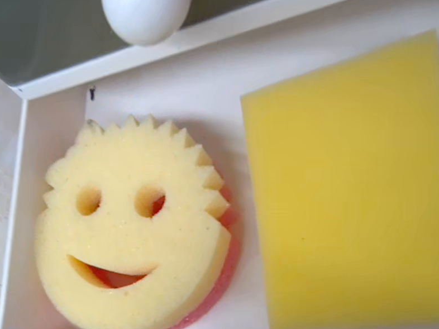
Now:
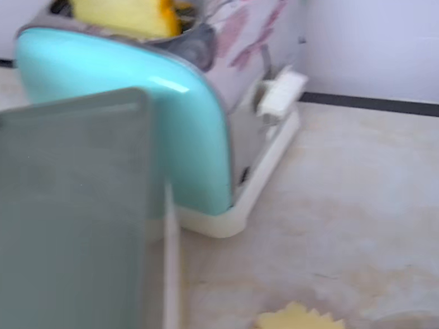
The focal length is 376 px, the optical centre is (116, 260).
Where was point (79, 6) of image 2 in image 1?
out of view
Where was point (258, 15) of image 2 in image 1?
out of view
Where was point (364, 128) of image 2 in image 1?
out of view
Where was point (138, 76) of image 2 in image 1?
out of view
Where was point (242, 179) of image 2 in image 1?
out of view
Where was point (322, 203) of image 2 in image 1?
out of view
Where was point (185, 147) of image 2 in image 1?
out of view
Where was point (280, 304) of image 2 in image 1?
out of view
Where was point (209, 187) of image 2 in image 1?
out of view
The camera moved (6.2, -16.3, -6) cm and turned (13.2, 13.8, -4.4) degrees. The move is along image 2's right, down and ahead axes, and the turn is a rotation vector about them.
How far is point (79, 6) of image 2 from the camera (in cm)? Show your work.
Same point in image 1: out of view, so can't triangulate
Depth ≈ 34.8 cm
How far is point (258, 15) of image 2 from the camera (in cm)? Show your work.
Same point in image 1: out of view, so can't triangulate
Depth ≈ 31.9 cm
